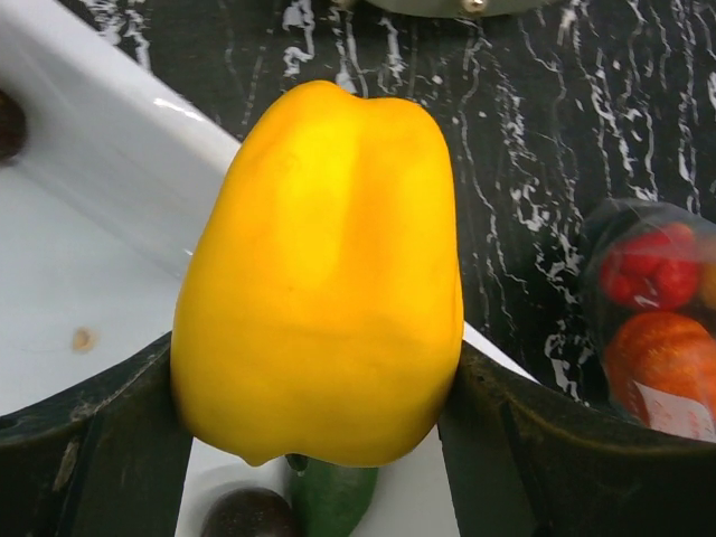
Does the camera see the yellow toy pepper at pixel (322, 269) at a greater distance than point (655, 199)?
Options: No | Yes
No
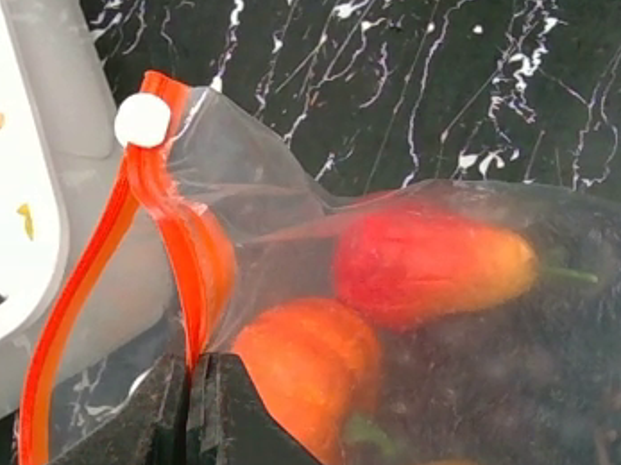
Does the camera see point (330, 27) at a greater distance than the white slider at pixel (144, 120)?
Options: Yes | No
Yes
